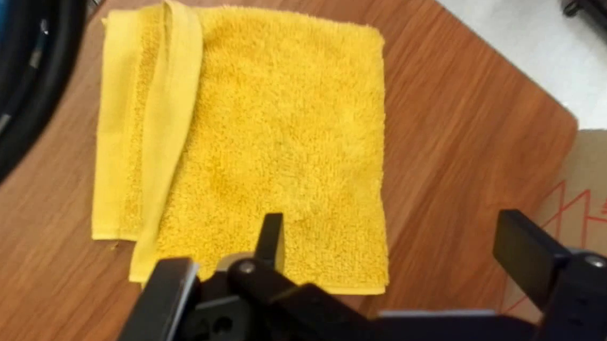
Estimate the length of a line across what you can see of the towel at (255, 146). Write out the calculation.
True span ~ 17.7 cm
Opposite edges: (96, 138), (384, 154)
Span in the image = sqrt((384 - 96)**2 + (154 - 138)**2) = 288 px
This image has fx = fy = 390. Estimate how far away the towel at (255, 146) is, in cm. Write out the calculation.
Depth = focal length * true span / span in the image = 390 * 17.7 / 288 = 24.0 cm
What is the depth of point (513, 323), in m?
0.09
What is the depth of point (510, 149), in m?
0.30
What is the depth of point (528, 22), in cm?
104.1
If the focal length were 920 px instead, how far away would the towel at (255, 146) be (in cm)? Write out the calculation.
Depth = focal length * true span / span in the image = 920 * 17.7 / 288 = 56.5 cm
